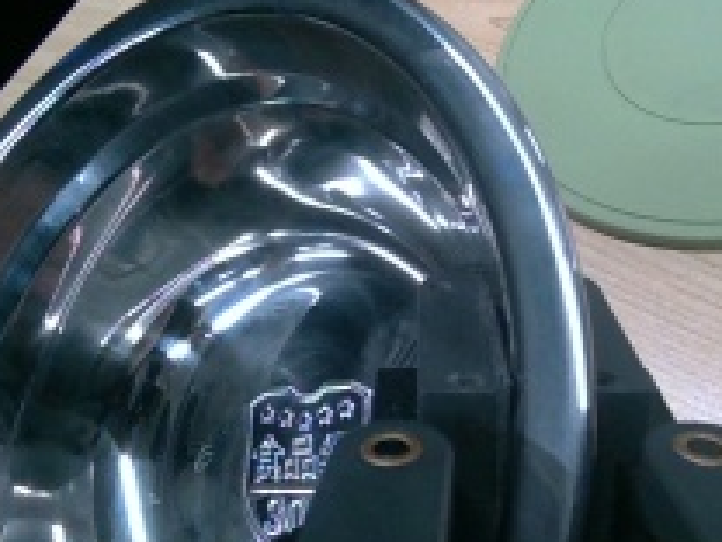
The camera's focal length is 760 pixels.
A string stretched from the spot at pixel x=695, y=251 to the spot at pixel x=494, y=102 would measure 13cm.
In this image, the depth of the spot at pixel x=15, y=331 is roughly 18cm.
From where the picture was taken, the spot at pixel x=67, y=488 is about 18cm away.
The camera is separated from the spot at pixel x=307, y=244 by 17cm.
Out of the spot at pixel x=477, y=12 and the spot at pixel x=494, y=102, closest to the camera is the spot at pixel x=494, y=102.
